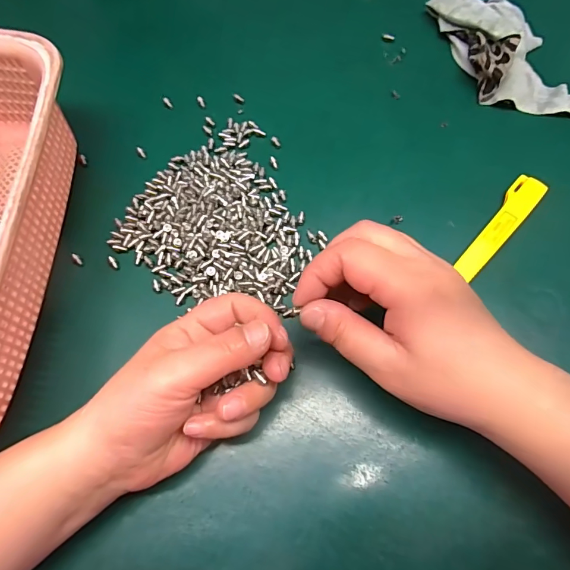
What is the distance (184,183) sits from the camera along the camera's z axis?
1.028 feet

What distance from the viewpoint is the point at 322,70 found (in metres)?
0.358

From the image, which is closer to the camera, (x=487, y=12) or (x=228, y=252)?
(x=228, y=252)

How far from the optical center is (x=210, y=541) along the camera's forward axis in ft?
0.744

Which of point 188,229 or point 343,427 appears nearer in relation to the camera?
point 343,427

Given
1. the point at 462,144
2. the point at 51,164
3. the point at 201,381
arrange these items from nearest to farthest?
the point at 201,381 → the point at 51,164 → the point at 462,144

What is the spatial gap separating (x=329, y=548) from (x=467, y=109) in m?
0.339

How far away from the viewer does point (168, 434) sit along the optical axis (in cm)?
20.1

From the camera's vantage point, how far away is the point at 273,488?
0.236 metres

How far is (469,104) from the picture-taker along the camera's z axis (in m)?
0.337

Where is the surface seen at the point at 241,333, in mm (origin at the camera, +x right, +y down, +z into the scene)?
(-21, 24, 200)

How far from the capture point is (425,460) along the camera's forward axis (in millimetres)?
235

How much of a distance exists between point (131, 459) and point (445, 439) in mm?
175

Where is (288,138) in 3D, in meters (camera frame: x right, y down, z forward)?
(0.003, -0.120, 0.332)

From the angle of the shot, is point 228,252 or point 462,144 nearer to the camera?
point 228,252

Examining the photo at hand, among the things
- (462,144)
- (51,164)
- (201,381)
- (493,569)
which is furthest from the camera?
(462,144)

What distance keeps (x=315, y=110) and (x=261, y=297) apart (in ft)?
0.566

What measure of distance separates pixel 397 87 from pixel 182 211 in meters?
0.213

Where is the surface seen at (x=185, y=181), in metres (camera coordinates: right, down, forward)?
(-0.077, -0.080, 0.315)

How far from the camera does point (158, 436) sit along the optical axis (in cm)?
19.8

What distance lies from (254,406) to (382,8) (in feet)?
1.288

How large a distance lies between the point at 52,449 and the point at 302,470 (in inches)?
5.14

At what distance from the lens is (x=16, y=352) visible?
0.249 metres
